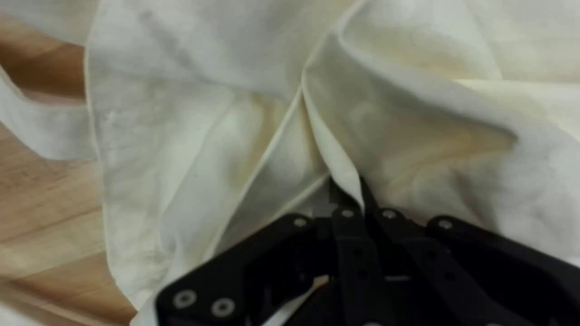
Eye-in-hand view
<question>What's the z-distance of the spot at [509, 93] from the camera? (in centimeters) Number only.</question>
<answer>14.7</answer>
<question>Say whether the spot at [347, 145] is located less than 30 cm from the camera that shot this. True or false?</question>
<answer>True</answer>
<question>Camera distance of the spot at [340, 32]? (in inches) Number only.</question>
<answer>5.5</answer>
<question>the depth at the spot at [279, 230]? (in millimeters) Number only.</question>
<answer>113</answer>
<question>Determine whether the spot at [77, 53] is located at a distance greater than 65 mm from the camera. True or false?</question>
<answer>True</answer>
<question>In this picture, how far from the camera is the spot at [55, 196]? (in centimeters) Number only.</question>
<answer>17.7</answer>
